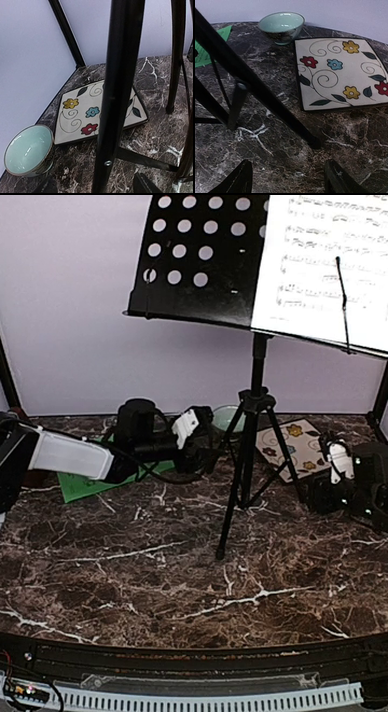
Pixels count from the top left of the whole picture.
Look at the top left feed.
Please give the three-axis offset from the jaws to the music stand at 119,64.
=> Right 8 mm, then up 78 mm, then back 5 mm.
